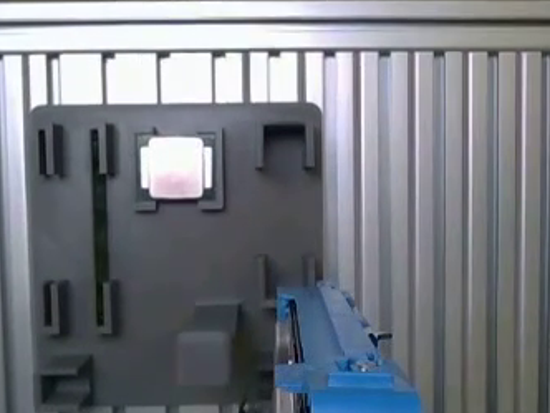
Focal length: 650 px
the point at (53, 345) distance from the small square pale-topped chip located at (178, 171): 15.5 cm
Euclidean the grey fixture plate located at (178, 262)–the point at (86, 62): 15.8 cm
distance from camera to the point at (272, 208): 46.6 cm
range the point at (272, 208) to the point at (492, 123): 17.4 cm
